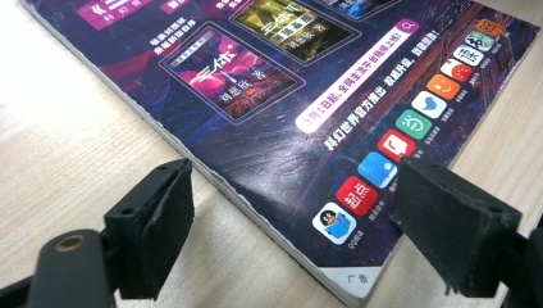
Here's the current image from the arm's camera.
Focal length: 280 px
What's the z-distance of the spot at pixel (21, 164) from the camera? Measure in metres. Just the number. 0.120
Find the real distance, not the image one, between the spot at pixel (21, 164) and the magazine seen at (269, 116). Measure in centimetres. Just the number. 11.0
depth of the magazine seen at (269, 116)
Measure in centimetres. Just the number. 12.0
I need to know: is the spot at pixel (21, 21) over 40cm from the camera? no
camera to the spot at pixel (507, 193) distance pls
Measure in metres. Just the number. 0.114
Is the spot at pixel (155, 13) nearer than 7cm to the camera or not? no
